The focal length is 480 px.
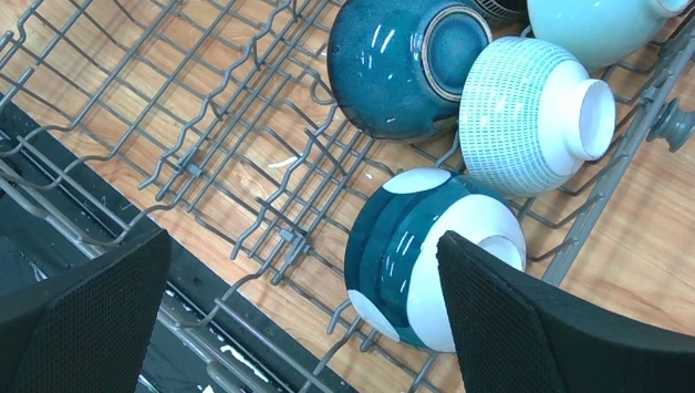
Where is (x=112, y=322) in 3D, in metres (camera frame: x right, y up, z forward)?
(-0.054, -0.029, 0.107)

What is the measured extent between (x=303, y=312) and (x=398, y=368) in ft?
0.264

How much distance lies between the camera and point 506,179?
1.002ft

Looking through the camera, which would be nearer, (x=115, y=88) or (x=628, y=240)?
(x=628, y=240)

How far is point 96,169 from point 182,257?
4.92 inches

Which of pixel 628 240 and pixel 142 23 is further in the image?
pixel 142 23

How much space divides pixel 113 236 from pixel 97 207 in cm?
3.2

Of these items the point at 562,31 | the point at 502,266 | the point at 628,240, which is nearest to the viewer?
the point at 502,266

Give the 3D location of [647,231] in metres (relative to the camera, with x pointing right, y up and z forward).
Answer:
(0.212, -0.025, 0.348)

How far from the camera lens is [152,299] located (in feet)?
0.436

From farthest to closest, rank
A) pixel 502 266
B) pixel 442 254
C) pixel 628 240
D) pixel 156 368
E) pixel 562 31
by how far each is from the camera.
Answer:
pixel 156 368 → pixel 628 240 → pixel 562 31 → pixel 442 254 → pixel 502 266

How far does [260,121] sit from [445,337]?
24.7 cm

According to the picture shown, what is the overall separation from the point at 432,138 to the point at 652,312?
194mm

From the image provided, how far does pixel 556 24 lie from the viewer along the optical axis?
323 mm

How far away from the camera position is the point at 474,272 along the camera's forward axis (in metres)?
0.116

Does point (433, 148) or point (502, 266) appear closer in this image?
point (502, 266)

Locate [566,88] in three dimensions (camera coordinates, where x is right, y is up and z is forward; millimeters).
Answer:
(128, 64, 282)

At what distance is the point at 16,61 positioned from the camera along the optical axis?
483mm

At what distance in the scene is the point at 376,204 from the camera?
11.12 inches

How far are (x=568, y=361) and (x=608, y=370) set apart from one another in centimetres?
1.0

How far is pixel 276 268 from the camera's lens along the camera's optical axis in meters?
0.379

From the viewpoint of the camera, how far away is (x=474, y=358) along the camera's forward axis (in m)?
0.117

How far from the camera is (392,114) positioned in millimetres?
316
